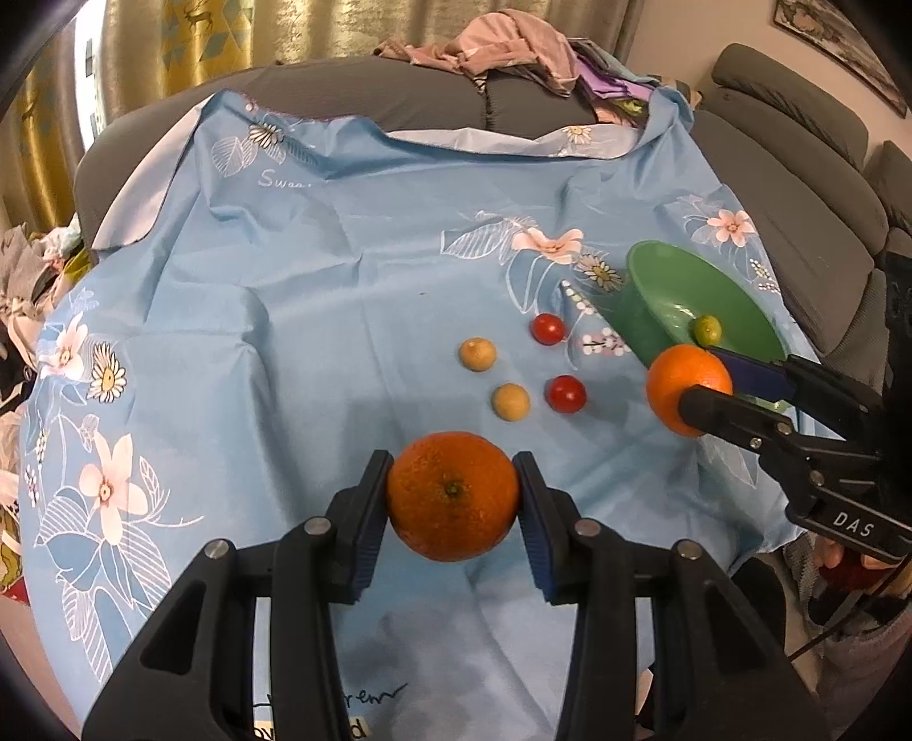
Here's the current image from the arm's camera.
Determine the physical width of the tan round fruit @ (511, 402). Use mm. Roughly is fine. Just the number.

27

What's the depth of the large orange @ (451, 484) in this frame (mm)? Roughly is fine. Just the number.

91

